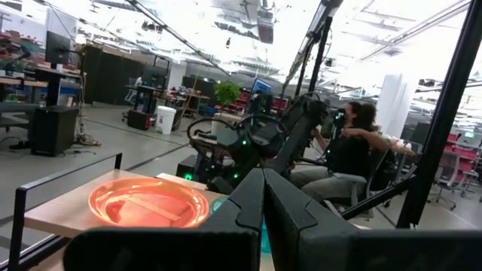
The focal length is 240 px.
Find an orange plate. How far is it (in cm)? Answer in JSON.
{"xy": [132, 202], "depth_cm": 35.7}
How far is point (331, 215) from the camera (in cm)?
6.4
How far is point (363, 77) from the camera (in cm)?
452.8
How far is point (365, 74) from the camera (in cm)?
451.0
